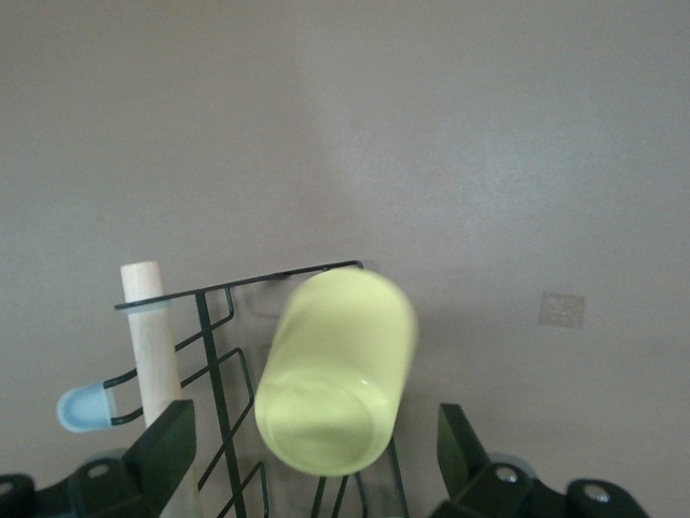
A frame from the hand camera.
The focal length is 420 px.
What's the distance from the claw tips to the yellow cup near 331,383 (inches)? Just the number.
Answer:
0.6
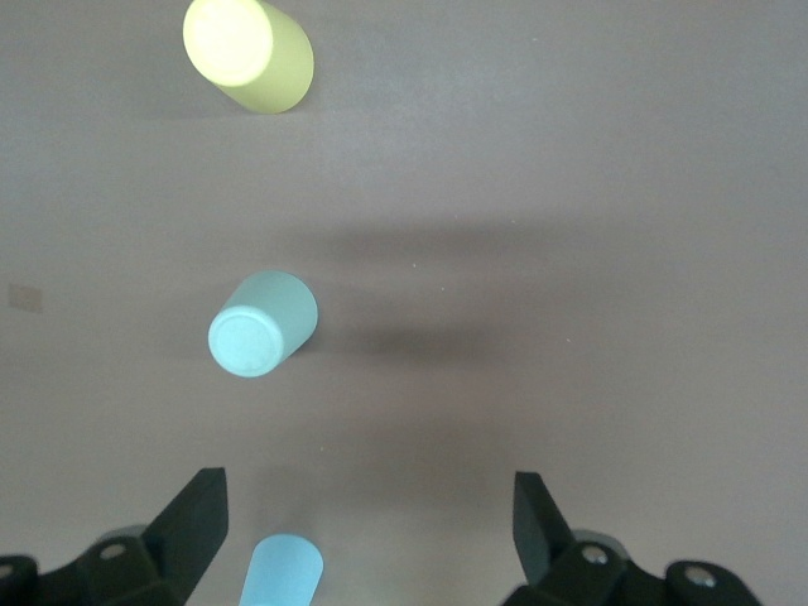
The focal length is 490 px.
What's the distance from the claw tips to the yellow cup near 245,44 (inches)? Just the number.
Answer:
10.8
